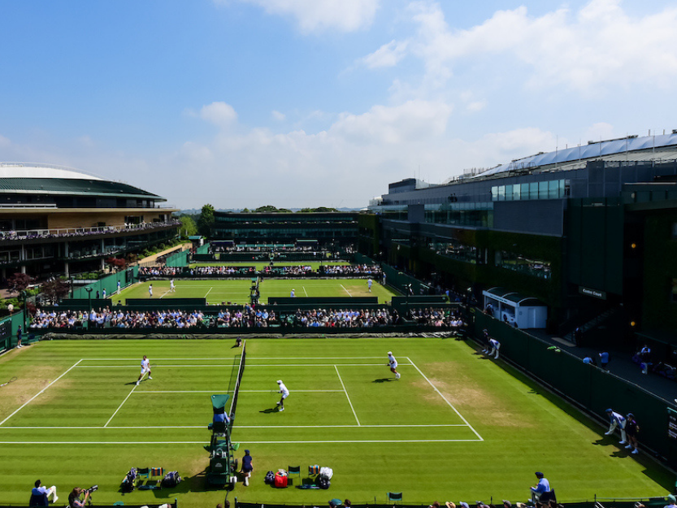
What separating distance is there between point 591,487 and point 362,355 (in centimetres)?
1584

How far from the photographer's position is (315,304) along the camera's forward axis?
3815 cm

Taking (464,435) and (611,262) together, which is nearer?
(464,435)

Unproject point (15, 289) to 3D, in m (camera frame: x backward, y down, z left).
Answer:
(-45.83, 3.42, 30.71)

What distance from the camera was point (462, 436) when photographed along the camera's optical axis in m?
19.5

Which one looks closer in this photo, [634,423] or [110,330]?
[634,423]

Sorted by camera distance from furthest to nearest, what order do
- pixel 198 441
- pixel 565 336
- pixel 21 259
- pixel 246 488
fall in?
pixel 21 259
pixel 565 336
pixel 198 441
pixel 246 488

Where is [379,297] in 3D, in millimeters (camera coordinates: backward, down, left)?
(-52472, 4292, -3825)

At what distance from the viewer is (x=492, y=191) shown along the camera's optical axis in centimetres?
4899

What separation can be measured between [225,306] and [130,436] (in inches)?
760

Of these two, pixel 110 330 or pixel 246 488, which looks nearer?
pixel 246 488

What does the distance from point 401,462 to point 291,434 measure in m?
4.19

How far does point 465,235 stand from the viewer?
48158 mm

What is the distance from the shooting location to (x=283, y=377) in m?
26.1

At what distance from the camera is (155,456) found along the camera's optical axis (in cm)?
1660

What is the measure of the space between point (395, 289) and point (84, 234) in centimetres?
4008

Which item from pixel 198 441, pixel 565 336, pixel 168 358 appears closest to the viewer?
pixel 198 441

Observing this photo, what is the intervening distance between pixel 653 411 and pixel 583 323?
1728cm

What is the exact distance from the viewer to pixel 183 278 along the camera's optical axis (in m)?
63.4

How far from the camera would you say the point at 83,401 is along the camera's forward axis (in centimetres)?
2164

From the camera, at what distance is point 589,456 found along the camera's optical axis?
1820cm

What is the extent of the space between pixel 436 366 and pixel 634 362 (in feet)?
33.3

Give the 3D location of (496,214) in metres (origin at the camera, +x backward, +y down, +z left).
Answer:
(-44.06, -3.21, -12.53)
